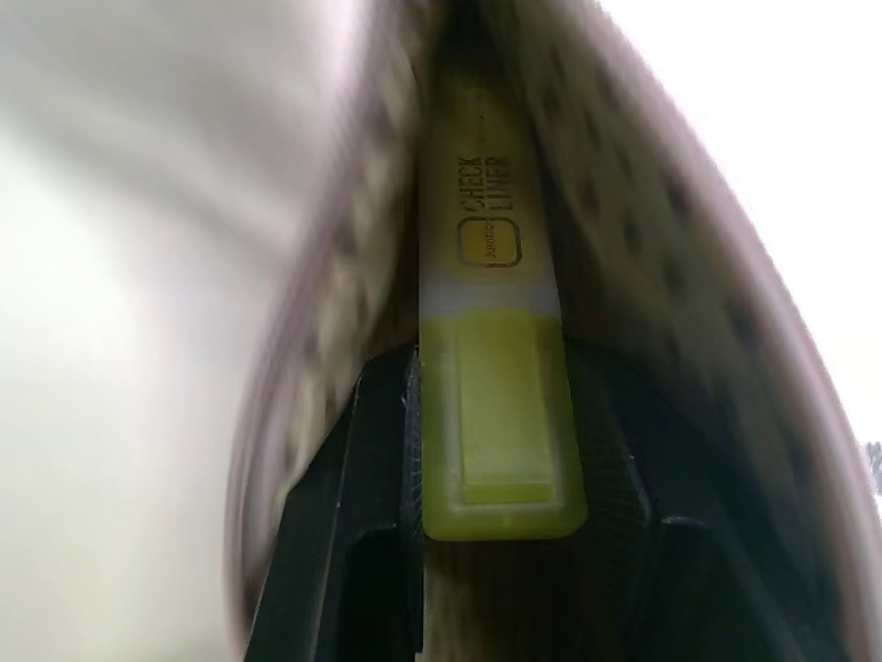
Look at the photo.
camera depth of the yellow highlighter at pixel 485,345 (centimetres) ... 8.3
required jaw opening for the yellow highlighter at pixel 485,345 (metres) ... 0.022
